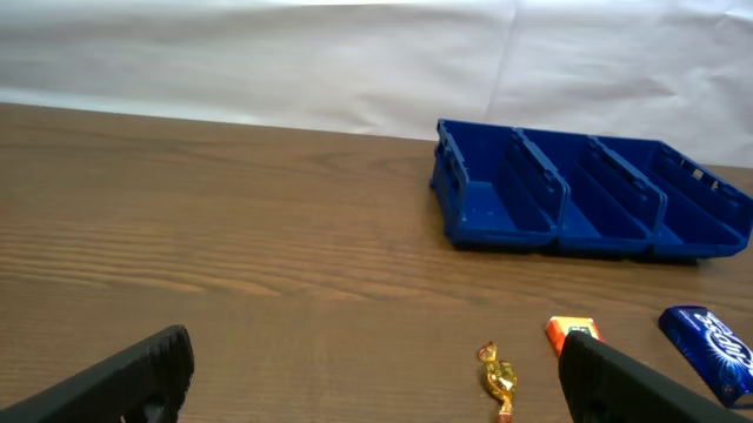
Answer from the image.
Operator: If you were moving the gold-wrapped candy at pixel (500, 380) instead, would you move it left or right, as the camera sees it, to put it dead centre?
Robot: left
Operator: For the gold-wrapped candy at pixel (500, 380) to come early in a sideways sweep across the picture, which side should the sweep start on, left or right?
Robot: right
